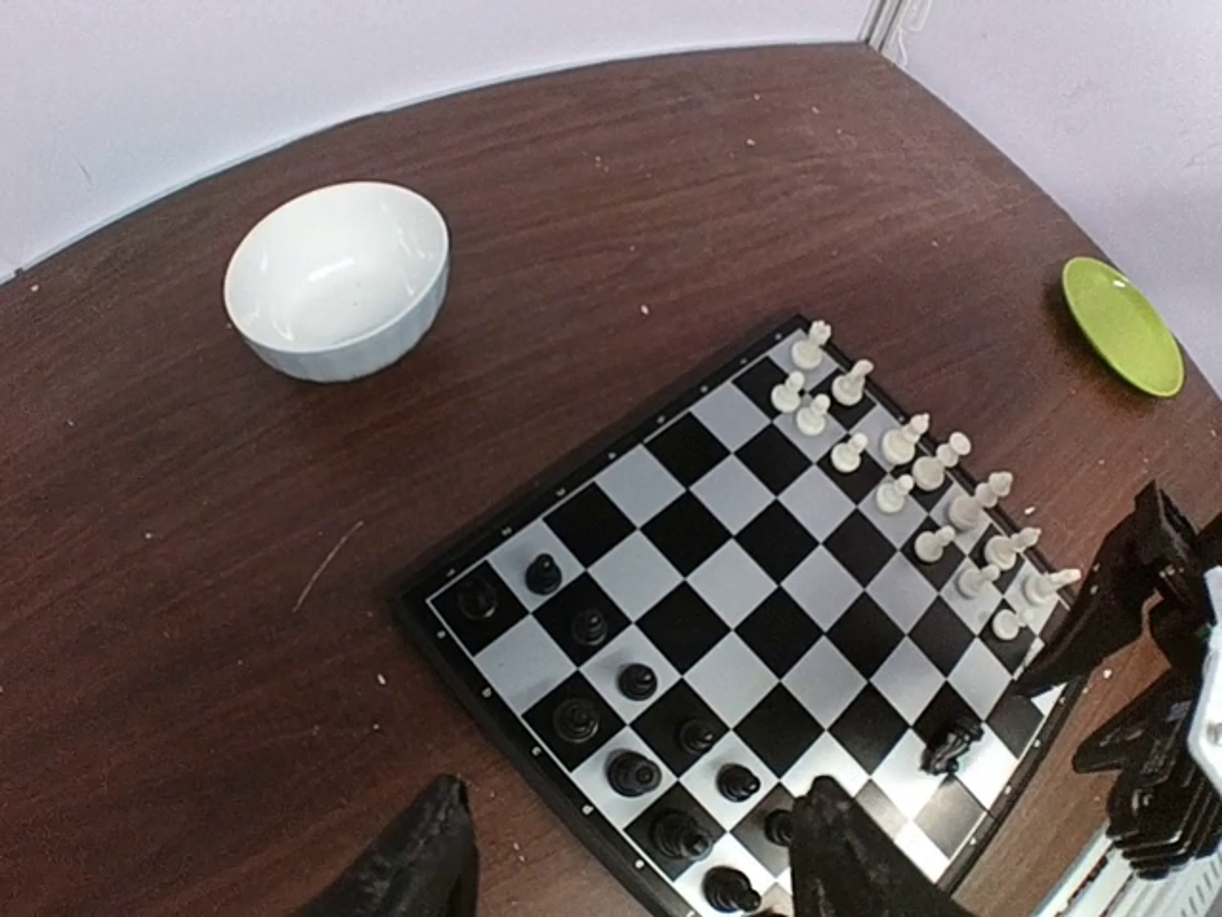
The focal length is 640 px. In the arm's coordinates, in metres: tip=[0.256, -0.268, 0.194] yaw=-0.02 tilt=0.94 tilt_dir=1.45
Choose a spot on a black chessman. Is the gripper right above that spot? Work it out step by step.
Black chessman: pixel (634, 774)
Where the gripper would land: (575, 807)
Gap right in the picture ~ 0.024 m
Gap up in the picture ~ 0.014 m
Picture right, in the arm's axes = (cos(yaw), sin(yaw)) = (cos(-0.02), sin(-0.02)) = (1.000, -0.020)
Picture up, in the arm's axes = (-sin(yaw), cos(yaw)) = (0.020, 1.000)
Move = gap right * picture right + gap up * picture up = 0.024 * (1.000, -0.020) + 0.014 * (0.020, 1.000) = (0.024, 0.014) m
Goal = tip + move = (0.256, -0.268) + (0.024, 0.014) = (0.280, -0.254) m
Distance to move = sqrt(0.024**2 + 0.014**2) = 0.028 m
Lined up (within 0.02 m)? 0.028 >= 0.02, so no
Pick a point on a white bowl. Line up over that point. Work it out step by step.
White bowl: pixel (337, 277)
Where the gripper would land: (575, 807)
Gap right in the picture ~ -0.152 m
Gap up in the picture ~ 0.260 m
Picture right, in the arm's axes = (cos(yaw), sin(yaw)) = (cos(-0.02), sin(-0.02)) = (1.000, -0.020)
Picture up, in the arm's axes = (-sin(yaw), cos(yaw)) = (0.020, 1.000)
Move = gap right * picture right + gap up * picture up = -0.152 * (1.000, -0.020) + 0.260 * (0.020, 1.000) = (-0.147, 0.263) m
Goal = tip + move = (0.256, -0.268) + (-0.147, 0.263) = (0.109, -0.005) m
Distance to move = sqrt((-0.147)**2 + 0.263**2) = 0.301 m
Already lined up (within 0.02 m)? 0.301 >= 0.02, so no
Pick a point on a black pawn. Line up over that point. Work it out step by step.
Black pawn: pixel (728, 889)
Where the gripper would land: (575, 807)
Gap right in the picture ~ 0.063 m
Gap up in the picture ~ -0.036 m
Picture right, in the arm's axes = (cos(yaw), sin(yaw)) = (cos(-0.02), sin(-0.02)) = (1.000, -0.020)
Picture up, in the arm's axes = (-sin(yaw), cos(yaw)) = (0.020, 1.000)
Move = gap right * picture right + gap up * picture up = 0.063 * (1.000, -0.020) + (-0.036) * (0.020, 1.000) = (0.062, -0.037) m
Goal = tip + move = (0.256, -0.268) + (0.062, -0.037) = (0.318, -0.305) m
Distance to move = sqrt(0.062**2 + (-0.037)**2) = 0.072 m
Already lined up (within 0.02 m)? 0.072 >= 0.02, so no
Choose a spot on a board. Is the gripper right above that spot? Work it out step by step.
Board: pixel (745, 568)
Where the gripper would land: (575, 807)
Gap right in the picture ~ 0.075 m
Gap up in the picture ~ 0.108 m
Picture right, in the arm's axes = (cos(yaw), sin(yaw)) = (cos(-0.02), sin(-0.02)) = (1.000, -0.020)
Picture up, in the arm's axes = (-sin(yaw), cos(yaw)) = (0.020, 1.000)
Move = gap right * picture right + gap up * picture up = 0.075 * (1.000, -0.020) + 0.108 * (0.020, 1.000) = (0.077, 0.106) m
Goal = tip + move = (0.256, -0.268) + (0.077, 0.106) = (0.333, -0.162) m
Distance to move = sqrt(0.077**2 + 0.106**2) = 0.131 m
Lined up (within 0.02 m)? 0.131 >= 0.02, so no
